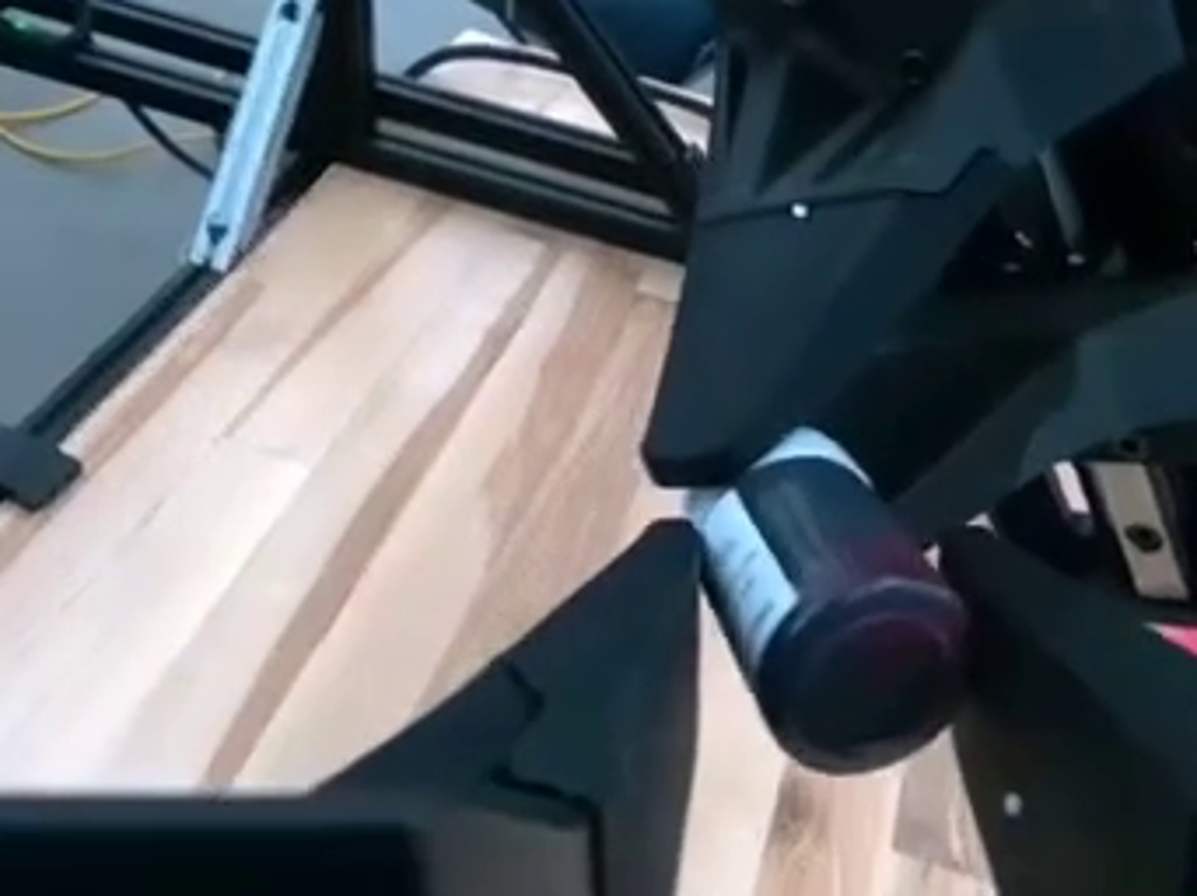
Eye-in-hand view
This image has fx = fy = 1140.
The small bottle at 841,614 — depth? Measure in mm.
89 millimeters.
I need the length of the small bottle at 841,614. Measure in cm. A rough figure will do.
3 centimeters.
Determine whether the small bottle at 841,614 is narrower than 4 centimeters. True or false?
True.
